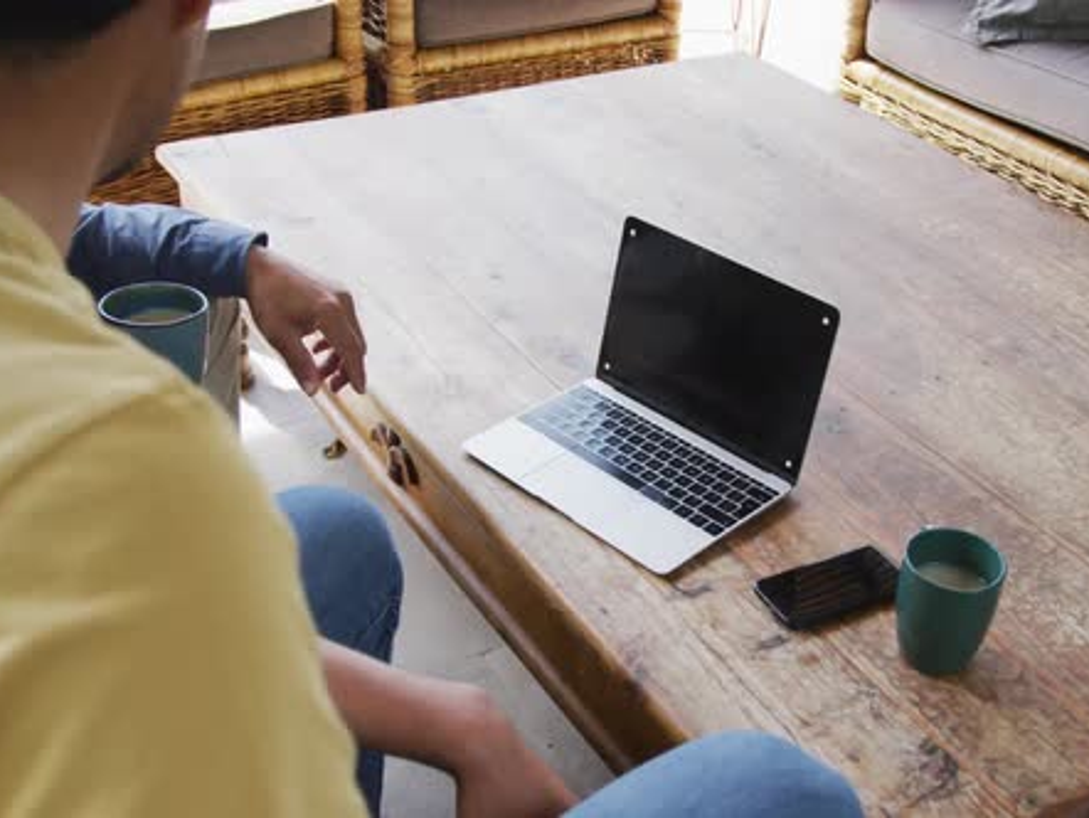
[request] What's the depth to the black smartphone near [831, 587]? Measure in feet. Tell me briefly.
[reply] The black smartphone near [831, 587] sits about 5.9 feet away.
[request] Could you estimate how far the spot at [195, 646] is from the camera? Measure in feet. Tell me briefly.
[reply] The camera is 3.6 feet from the spot at [195, 646].
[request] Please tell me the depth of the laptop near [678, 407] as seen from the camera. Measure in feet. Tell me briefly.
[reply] 6.5 feet from the camera.
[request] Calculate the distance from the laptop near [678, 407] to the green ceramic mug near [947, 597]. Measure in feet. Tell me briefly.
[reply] roughly 1.4 feet
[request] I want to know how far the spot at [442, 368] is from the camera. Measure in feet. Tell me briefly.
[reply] Looks like 6.8 feet.
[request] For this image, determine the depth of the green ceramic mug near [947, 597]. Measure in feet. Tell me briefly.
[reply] Depth: 5.5 feet.
